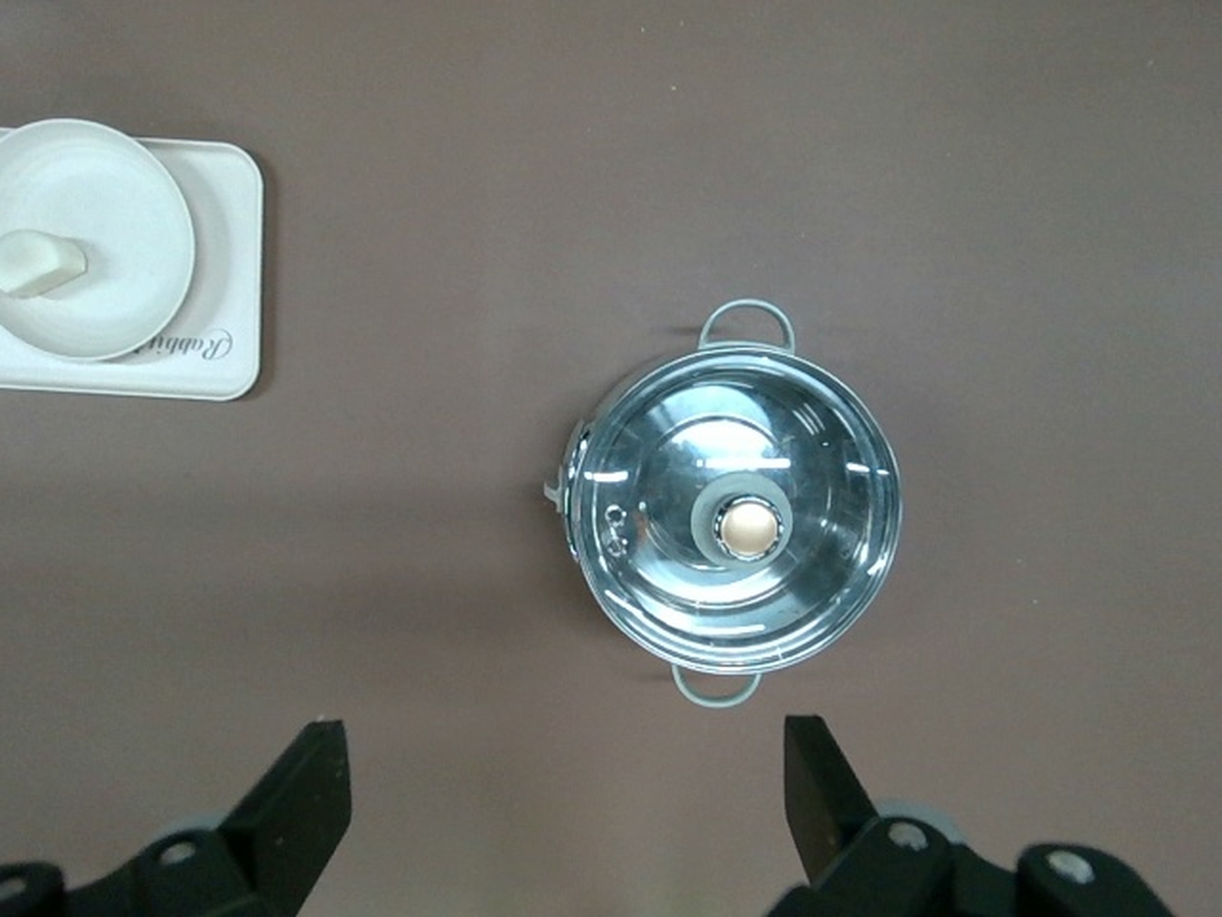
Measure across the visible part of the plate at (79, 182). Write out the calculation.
Actual span ≈ 19.7 cm
Edge pixels: (97, 125), (97, 360)
Apparent span = 360 - 125 = 235 px
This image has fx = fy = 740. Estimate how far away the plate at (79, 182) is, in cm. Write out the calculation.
Depth = focal length × actual span / apparent span = 740 × 19.7 / 235 = 62.0 cm
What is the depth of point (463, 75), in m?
0.636
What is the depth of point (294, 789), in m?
0.124
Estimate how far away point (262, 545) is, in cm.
67.1
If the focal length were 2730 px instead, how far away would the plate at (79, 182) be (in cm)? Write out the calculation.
Depth = focal length × actual span / apparent span = 2730 × 19.7 / 235 = 228.9 cm
